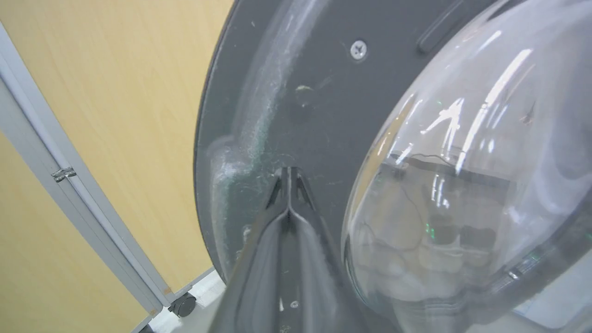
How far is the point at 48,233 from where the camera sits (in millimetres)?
376

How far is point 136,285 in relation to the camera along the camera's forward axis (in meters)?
0.528

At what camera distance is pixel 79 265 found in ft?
1.403

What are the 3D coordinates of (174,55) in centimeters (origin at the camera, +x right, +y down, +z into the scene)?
(-22.4, -20.1, 42.6)

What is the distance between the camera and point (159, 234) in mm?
523

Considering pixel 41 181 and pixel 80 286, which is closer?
pixel 41 181

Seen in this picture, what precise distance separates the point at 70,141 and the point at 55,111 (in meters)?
0.051

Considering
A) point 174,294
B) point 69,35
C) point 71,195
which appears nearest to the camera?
point 69,35

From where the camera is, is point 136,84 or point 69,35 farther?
point 136,84

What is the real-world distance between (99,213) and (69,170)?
0.333ft

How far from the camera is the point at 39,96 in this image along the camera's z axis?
1.041 ft

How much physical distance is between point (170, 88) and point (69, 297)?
18.45 inches

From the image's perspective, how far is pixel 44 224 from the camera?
366 millimetres

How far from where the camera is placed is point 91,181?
15.69 inches

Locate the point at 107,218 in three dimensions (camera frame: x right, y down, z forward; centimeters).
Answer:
(-36.5, 11.5, 43.8)

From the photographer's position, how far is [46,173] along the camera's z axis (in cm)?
34.9

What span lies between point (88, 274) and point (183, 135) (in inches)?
13.55

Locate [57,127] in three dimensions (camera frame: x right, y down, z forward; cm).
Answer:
(-37.1, -5.1, 34.2)

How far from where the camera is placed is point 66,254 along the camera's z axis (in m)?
0.405

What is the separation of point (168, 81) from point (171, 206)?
276 mm

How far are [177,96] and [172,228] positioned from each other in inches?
12.15

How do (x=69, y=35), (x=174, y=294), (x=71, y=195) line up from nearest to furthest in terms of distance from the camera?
1. (x=69, y=35)
2. (x=71, y=195)
3. (x=174, y=294)

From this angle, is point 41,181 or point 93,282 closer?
point 41,181
